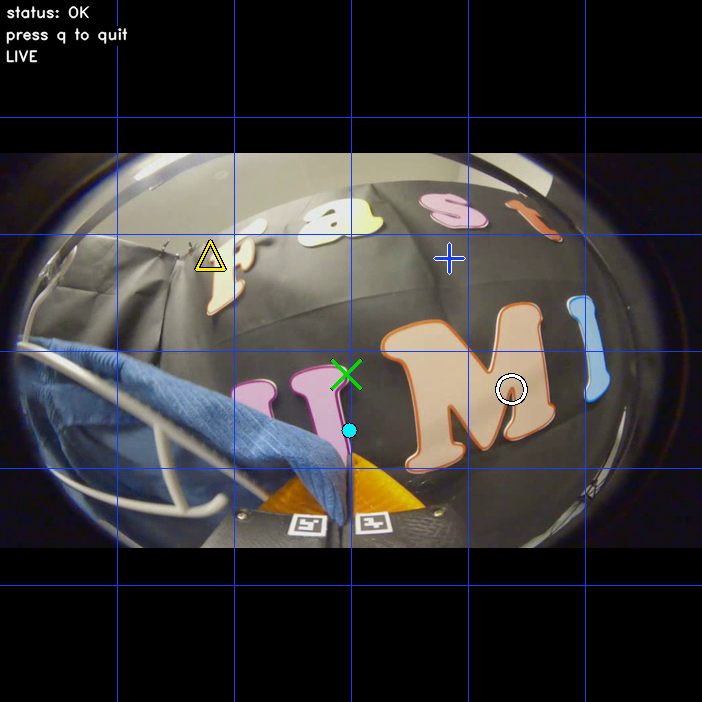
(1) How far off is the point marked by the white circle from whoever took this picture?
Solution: 30.1 centimetres
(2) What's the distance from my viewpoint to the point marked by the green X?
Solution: 36.8 centimetres
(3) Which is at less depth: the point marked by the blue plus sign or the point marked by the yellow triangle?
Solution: The point marked by the blue plus sign
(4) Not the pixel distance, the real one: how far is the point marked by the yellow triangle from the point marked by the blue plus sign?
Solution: 77.5 centimetres
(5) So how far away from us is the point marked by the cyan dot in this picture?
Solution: 35.4 centimetres
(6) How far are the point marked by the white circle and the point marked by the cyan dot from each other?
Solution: 31.0 centimetres
